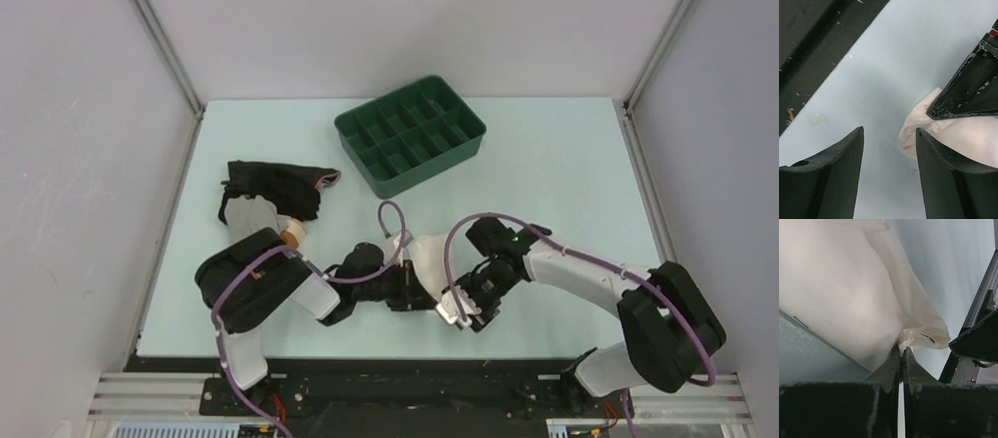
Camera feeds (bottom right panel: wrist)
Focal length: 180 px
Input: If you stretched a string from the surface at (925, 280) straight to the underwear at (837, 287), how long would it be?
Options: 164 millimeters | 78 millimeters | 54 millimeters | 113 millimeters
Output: 113 millimeters
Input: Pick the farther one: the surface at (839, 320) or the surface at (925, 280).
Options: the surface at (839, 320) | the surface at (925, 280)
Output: the surface at (925, 280)
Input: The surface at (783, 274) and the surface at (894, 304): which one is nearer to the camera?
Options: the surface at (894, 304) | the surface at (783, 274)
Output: the surface at (783, 274)
